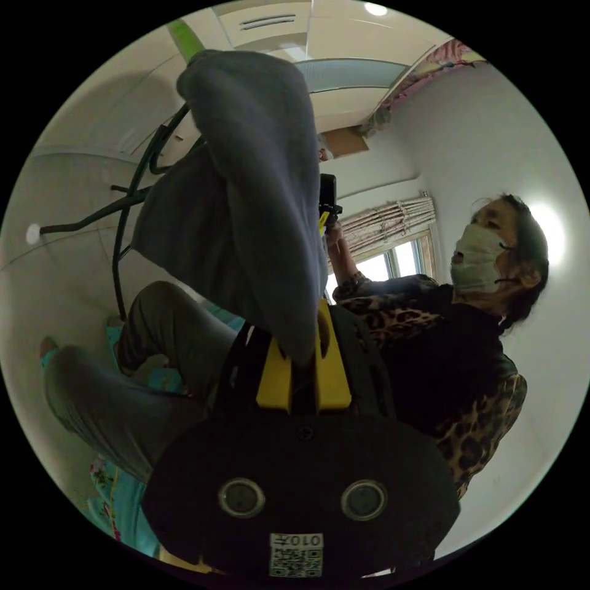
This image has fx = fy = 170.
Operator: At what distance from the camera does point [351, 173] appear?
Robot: about 2.224 m
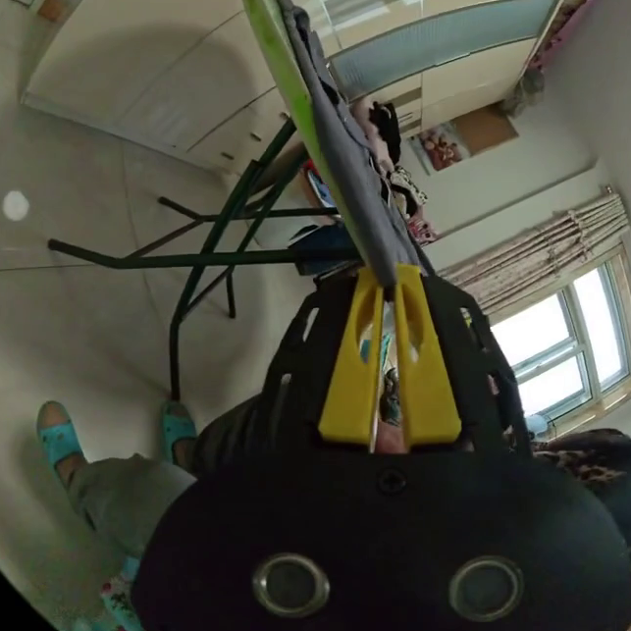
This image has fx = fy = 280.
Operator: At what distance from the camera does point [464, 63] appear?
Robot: about 1.155 m
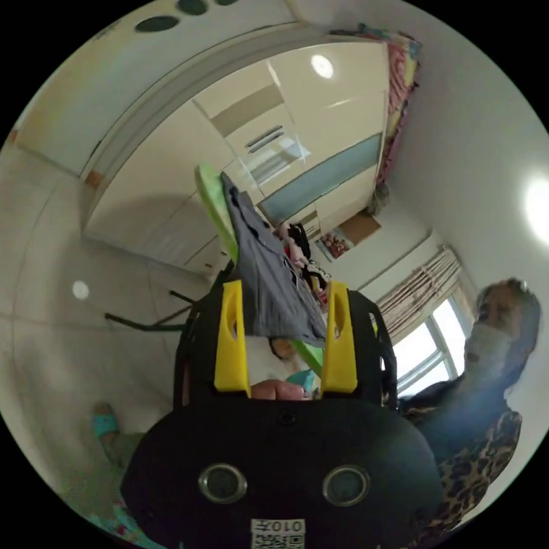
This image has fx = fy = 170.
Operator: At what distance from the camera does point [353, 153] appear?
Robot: about 1.442 m
